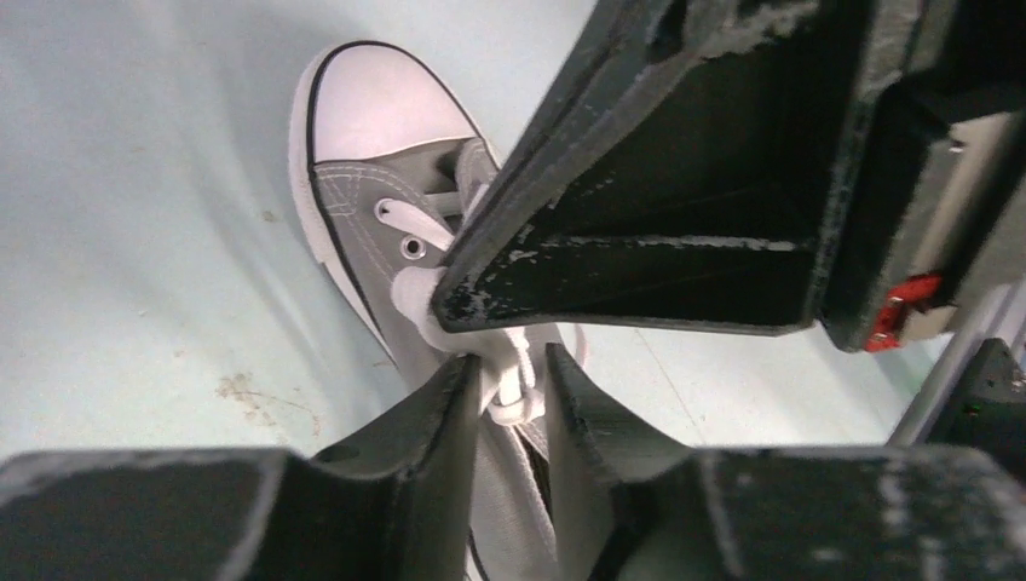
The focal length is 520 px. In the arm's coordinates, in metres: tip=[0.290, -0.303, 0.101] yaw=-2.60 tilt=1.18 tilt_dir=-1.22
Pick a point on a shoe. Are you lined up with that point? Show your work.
Shoe: pixel (390, 157)
Spot straight below the gripper: (508, 353)
Gap right in the image: about -0.029 m
Gap up in the image: about 0.080 m
Image right, in the arm's axes = (cos(yaw), sin(yaw)) = (cos(-2.60), sin(-2.60)) = (-0.857, -0.516)
Image up, in the arm's axes = (-sin(yaw), cos(yaw)) = (0.516, -0.857)
Move = gap right * image right + gap up * image up = -0.029 * (-0.857, -0.516) + 0.080 * (0.516, -0.857) = (0.066, -0.054) m
New position = tip + move = (0.290, -0.303) + (0.066, -0.054) = (0.356, -0.357) m
Length of the move = sqrt(0.066^2 + (-0.054)^2) = 0.085 m
Lined up (within 0.02 m)? 0.085 >= 0.02, so no
